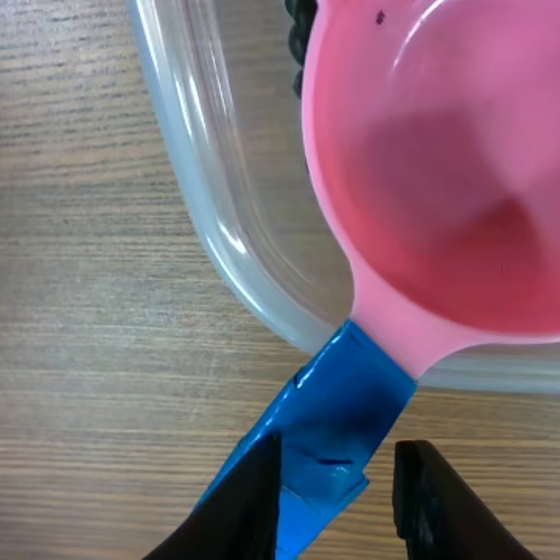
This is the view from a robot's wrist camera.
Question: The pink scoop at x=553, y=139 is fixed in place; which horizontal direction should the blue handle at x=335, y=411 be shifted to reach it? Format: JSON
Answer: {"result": "right"}

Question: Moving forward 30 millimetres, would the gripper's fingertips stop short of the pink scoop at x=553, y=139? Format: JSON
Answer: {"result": true}

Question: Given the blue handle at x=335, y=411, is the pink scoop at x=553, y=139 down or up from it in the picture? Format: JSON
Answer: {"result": "up"}

